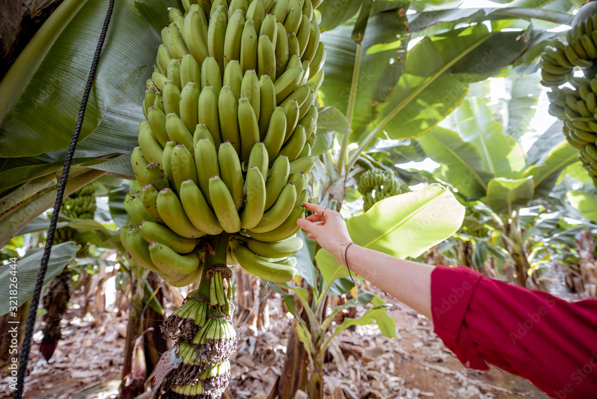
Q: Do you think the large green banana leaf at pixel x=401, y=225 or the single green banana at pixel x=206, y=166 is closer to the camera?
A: the single green banana
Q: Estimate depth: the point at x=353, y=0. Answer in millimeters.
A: 1641 mm
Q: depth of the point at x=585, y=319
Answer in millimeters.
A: 547 mm
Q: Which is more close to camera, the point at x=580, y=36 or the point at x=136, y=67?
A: the point at x=136, y=67
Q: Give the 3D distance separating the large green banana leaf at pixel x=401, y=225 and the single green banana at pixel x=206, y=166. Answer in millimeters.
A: 872 mm
